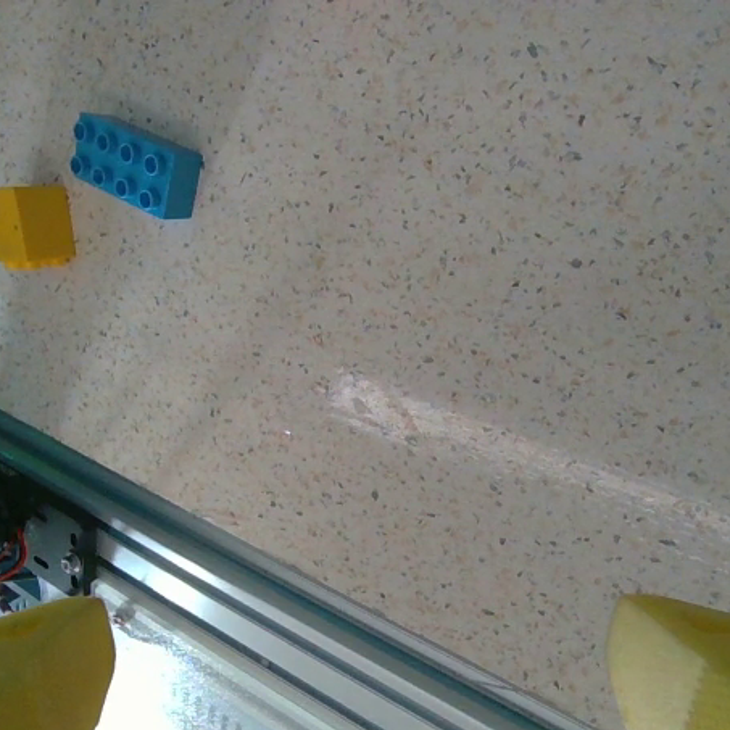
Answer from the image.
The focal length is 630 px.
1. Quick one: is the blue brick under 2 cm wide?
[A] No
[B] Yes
[A] No
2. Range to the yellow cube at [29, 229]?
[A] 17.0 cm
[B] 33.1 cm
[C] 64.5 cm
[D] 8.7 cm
[B] 33.1 cm
